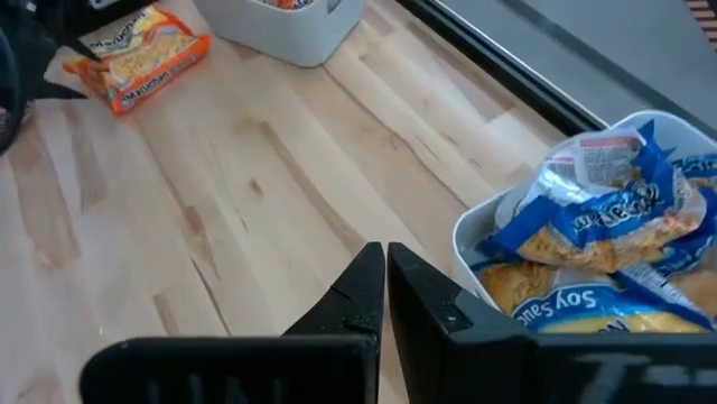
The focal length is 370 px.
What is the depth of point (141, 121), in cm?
41.5
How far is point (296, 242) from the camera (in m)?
0.330
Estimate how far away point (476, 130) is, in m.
0.367
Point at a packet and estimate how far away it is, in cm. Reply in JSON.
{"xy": [155, 48], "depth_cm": 42.7}
